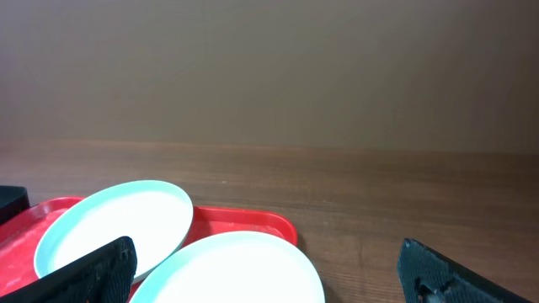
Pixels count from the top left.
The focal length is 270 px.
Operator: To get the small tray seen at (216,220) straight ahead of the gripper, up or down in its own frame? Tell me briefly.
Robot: Shift down.
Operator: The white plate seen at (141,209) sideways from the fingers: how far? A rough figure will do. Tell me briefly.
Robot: Close to 190mm left.
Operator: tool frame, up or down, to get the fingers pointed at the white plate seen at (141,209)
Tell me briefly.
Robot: Shift down.
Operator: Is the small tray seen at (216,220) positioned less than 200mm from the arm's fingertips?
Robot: no
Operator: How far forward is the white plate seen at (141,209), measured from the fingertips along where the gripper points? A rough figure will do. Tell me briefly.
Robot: 259mm.
